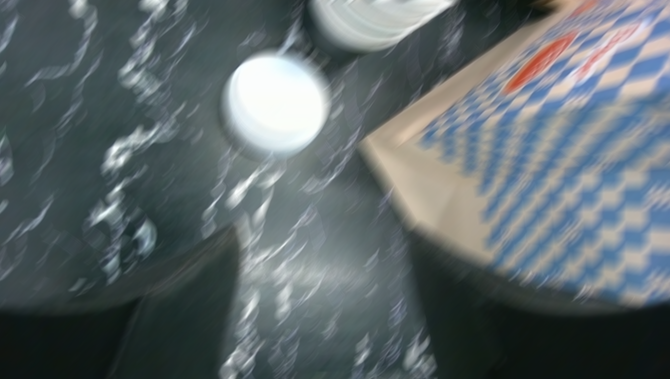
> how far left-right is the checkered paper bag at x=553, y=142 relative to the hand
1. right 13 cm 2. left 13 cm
1
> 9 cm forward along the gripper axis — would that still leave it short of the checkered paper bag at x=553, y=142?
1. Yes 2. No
2
